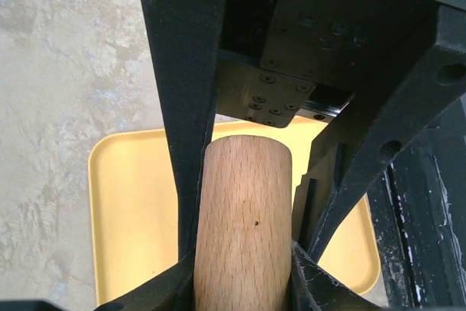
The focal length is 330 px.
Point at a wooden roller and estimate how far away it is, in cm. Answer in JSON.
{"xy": [242, 259], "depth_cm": 8.9}
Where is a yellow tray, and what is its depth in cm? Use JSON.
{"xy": [132, 190], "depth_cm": 36.8}
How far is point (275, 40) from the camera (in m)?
0.11
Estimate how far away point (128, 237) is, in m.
0.36
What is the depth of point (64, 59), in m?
0.39
